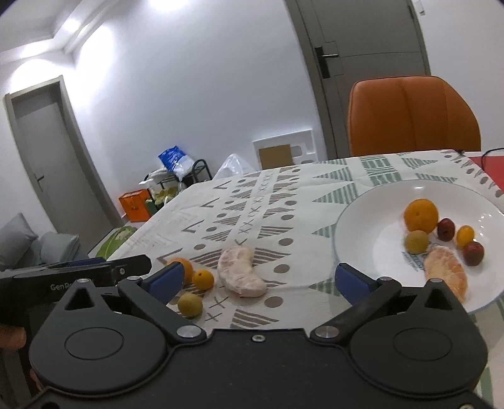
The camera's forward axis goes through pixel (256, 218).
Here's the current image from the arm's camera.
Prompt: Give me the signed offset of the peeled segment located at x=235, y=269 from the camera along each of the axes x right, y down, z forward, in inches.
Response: -1.1, 2.7, 10.4

